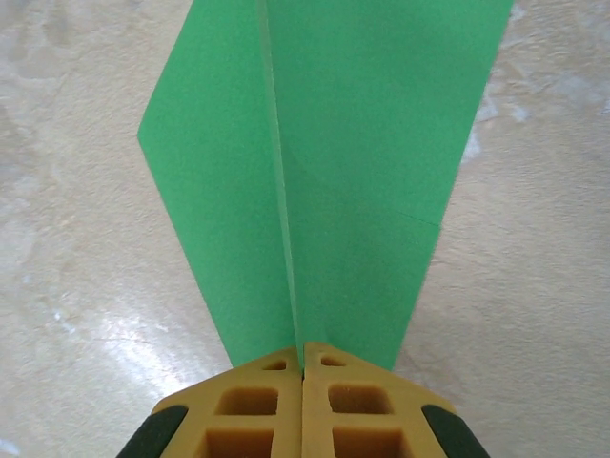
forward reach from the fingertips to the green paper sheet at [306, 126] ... 1.9 inches
